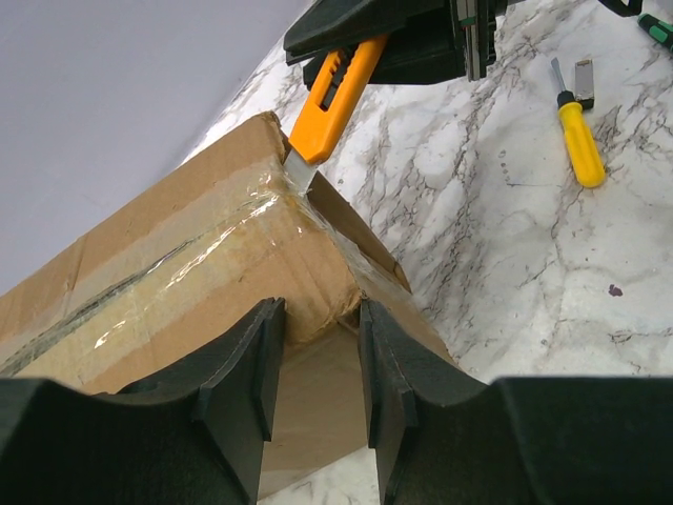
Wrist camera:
How far does the box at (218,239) sit to either side of the jaws in millimeters? Number only. Use signs: + is right. Answer: -44
Determine the axial distance between the fingertips and the yellow screwdriver at (587,165). (in millimeters) Number only. Answer: 182
How far left or right of the fingertips is the yellow screwdriver at (587,165) in millimeters? Number only. Count right as positive. Answer: 203
How far forward of the tool tip is the box, along the tool axis in millimeters? Number only. Answer: 34
